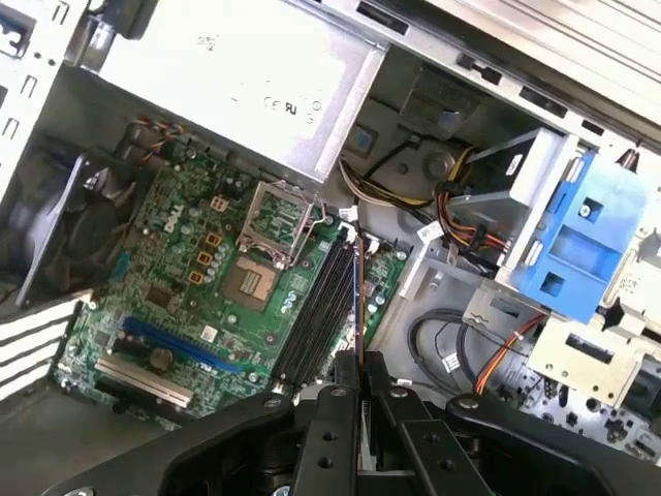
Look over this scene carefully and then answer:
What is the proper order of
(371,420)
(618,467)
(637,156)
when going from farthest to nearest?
(637,156) > (371,420) > (618,467)

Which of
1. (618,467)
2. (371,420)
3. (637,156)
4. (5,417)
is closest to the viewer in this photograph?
(618,467)

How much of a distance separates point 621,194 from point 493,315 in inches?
5.68

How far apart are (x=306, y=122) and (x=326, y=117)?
11 millimetres

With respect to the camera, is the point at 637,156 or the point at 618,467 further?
the point at 637,156

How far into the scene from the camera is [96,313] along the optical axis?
0.362m

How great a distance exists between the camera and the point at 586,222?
210mm

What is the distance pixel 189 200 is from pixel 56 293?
137 millimetres

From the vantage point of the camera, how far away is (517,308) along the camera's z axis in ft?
1.077

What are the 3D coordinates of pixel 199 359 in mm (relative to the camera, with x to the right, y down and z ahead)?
(-116, 94, 360)

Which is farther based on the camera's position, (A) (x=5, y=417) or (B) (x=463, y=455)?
(A) (x=5, y=417)

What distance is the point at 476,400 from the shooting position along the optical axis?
4.44 inches

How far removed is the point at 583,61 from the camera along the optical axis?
0.645ft

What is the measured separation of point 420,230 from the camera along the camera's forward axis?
1.116 ft

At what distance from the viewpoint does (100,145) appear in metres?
0.264

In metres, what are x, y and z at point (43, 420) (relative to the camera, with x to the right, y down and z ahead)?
(-0.232, 0.135, 0.325)

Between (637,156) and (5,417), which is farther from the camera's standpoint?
(5,417)

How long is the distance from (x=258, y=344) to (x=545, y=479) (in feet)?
0.996

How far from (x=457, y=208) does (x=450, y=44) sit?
0.463 feet

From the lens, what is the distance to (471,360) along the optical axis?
38.5cm

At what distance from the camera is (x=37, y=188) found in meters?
0.215

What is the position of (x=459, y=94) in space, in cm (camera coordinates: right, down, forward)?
(6.8, -8.4, 21.5)

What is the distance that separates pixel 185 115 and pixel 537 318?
0.961 feet
